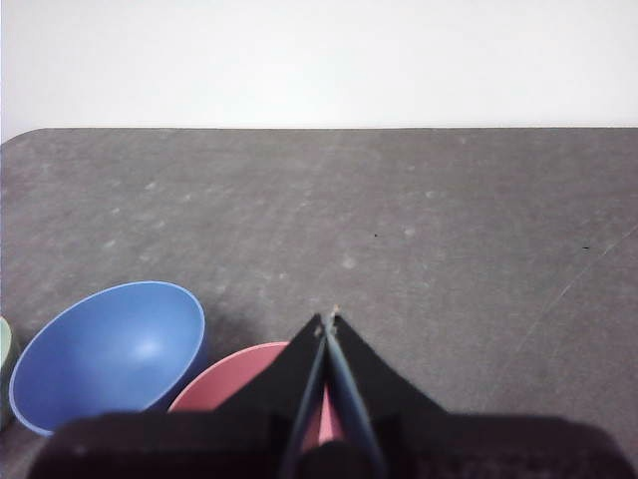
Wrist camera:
depth from camera for the blue bowl located at (111, 349)
=> 42.0 cm
The spot at pixel (208, 371) or the spot at pixel (138, 242): which one is nearer the camera?
=> the spot at pixel (208, 371)
How far into the scene is the spot at pixel (538, 266), counting from the camera?
=> 47.4 cm
